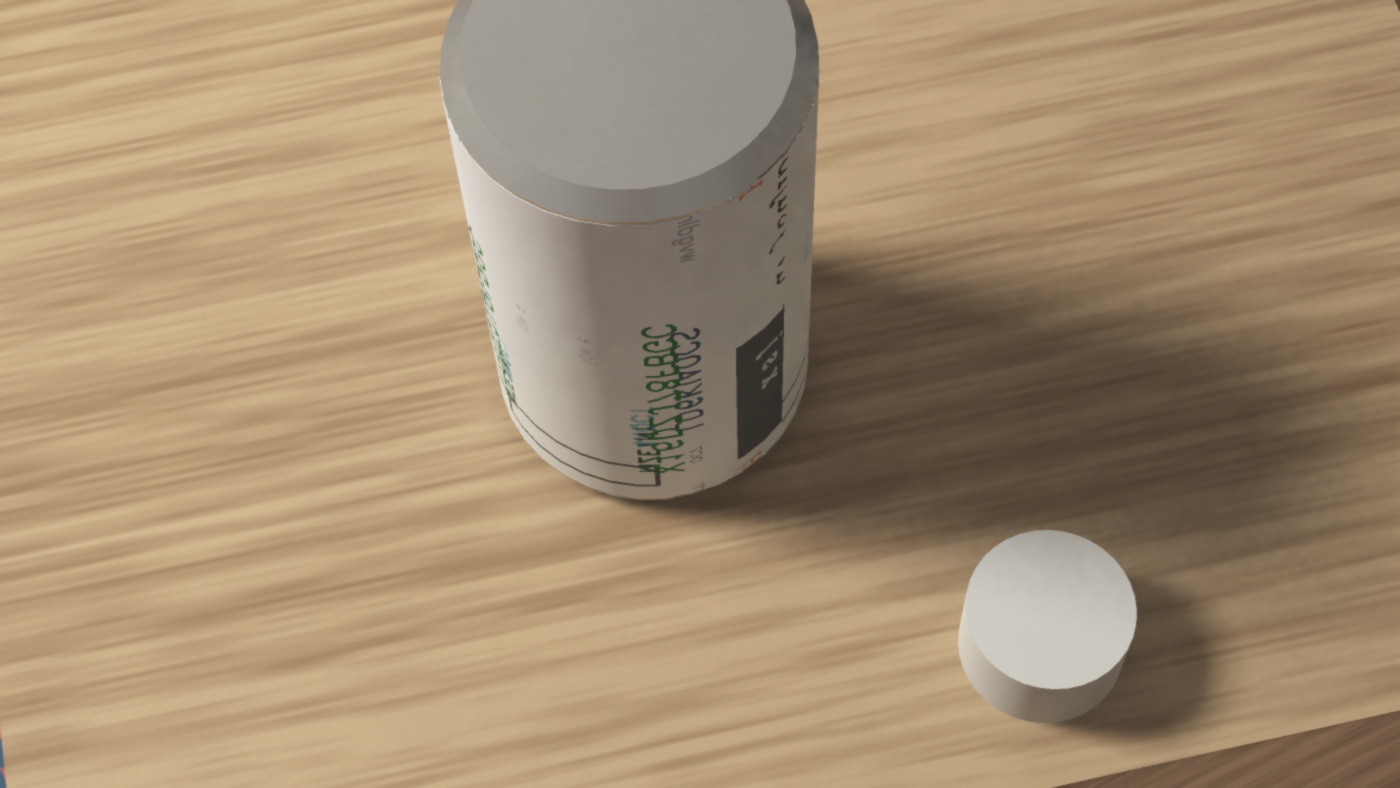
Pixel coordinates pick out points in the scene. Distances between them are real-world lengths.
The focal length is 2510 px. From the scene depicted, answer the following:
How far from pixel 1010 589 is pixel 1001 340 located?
69 mm

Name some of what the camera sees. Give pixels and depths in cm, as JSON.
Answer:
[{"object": "cylinder", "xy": [1046, 626], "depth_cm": 49.2}]

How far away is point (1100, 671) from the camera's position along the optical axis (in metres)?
0.488

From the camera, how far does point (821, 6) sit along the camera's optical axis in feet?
1.914

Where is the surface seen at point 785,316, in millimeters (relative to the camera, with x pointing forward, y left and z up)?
(482, -16, 15)

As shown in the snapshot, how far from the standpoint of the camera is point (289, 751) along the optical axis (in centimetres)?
50.5

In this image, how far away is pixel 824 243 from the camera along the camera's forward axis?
0.555 metres

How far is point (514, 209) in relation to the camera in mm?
430

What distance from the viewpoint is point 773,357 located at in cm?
49.1

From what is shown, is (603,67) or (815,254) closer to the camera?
(603,67)

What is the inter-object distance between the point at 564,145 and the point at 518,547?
125mm

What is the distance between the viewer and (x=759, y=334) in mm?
477

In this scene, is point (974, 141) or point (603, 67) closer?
point (603, 67)

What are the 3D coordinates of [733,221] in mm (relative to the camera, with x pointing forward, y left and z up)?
(432, -6, 30)

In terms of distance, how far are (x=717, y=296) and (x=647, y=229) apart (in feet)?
0.106

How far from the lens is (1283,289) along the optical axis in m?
0.548

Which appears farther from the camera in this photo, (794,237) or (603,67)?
(794,237)

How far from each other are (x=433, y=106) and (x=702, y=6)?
0.492ft
